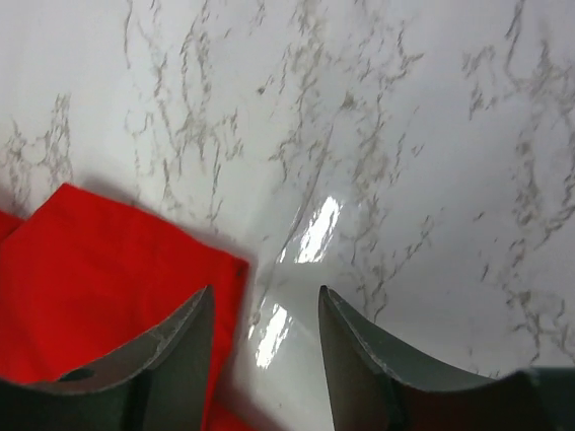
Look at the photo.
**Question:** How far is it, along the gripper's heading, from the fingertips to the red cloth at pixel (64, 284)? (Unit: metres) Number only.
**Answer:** 0.040

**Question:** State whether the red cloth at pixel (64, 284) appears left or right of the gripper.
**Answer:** left

